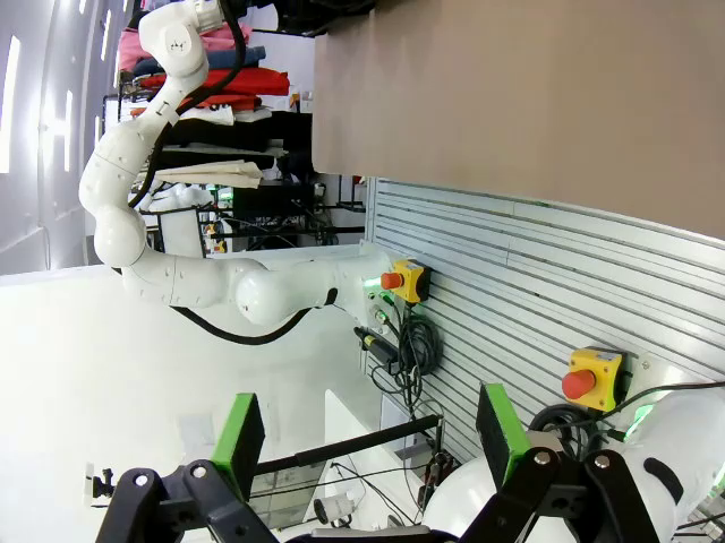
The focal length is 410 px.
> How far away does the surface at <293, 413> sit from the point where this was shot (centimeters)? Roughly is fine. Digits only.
159
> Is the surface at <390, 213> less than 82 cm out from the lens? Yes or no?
no
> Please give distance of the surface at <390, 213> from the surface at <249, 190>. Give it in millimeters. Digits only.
2278
